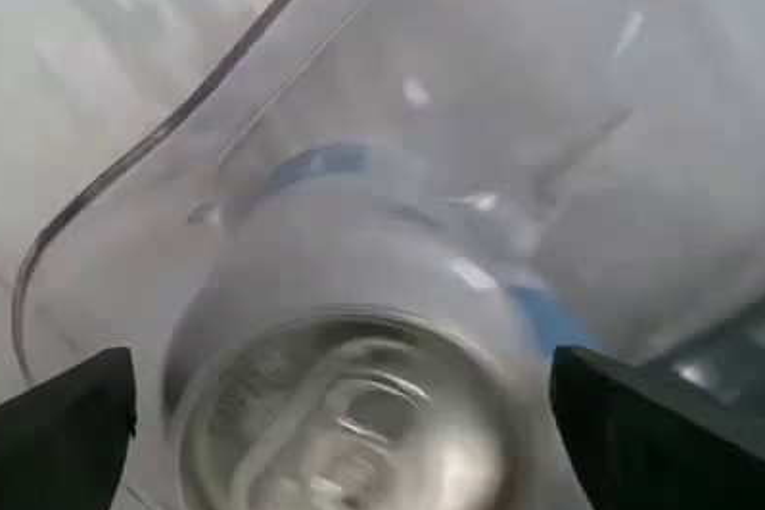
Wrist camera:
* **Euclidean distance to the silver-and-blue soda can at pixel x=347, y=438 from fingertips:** 12 mm
